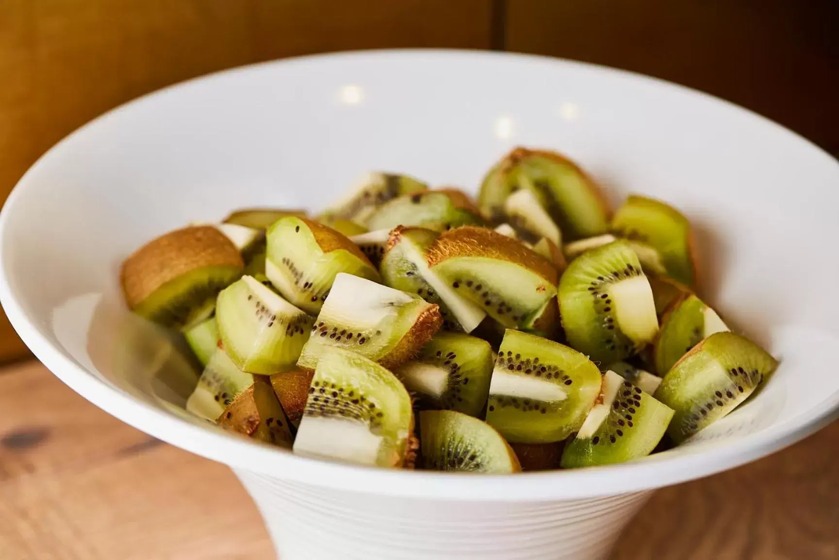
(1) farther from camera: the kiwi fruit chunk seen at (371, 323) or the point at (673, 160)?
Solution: the point at (673, 160)
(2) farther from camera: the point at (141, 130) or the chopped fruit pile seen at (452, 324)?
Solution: the point at (141, 130)
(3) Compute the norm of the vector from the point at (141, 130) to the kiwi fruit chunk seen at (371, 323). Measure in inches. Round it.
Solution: 5 inches
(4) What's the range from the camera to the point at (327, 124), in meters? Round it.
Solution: 0.42 meters
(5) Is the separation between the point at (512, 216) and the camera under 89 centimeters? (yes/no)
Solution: yes
